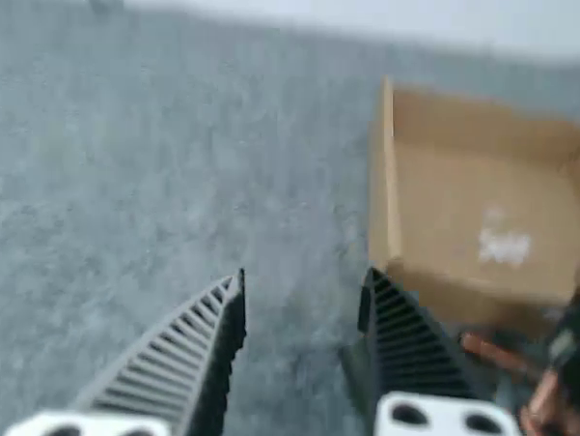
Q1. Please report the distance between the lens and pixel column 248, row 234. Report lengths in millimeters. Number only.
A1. 233

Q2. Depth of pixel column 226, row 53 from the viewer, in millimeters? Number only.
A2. 341

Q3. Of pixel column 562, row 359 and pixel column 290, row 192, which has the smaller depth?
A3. pixel column 562, row 359

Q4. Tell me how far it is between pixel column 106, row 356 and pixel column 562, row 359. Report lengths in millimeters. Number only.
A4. 168

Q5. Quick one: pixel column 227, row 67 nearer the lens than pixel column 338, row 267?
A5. No.

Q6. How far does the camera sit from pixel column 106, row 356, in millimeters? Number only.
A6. 185

